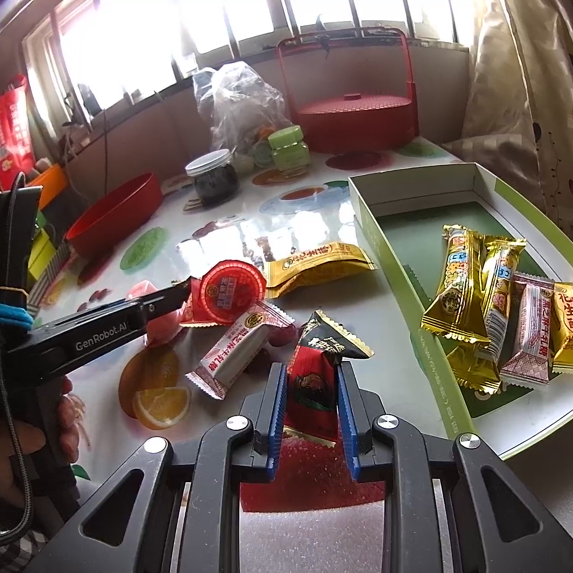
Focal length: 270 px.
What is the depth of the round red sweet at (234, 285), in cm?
18.7
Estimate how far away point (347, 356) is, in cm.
12.2
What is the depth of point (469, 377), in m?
0.117
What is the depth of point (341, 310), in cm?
18.1
